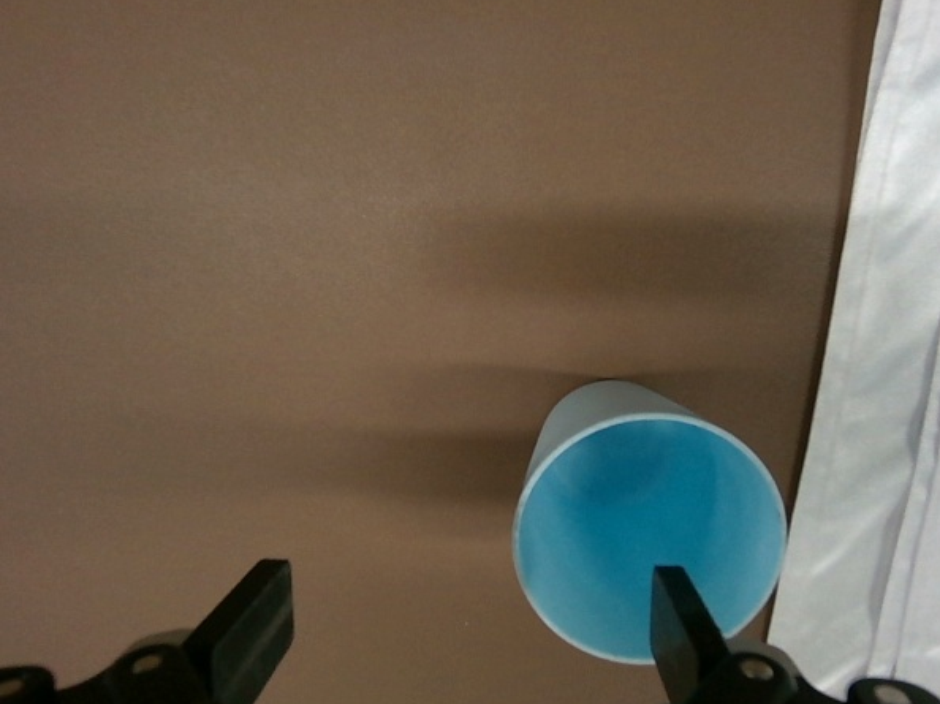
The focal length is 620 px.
> If the camera had to dodge the blue cup, which way should it dodge, right or left?
Left.
> Which way, left or right, should you tell someone standing behind the camera and facing the same way to turn so the blue cup is straight ahead?
Right.
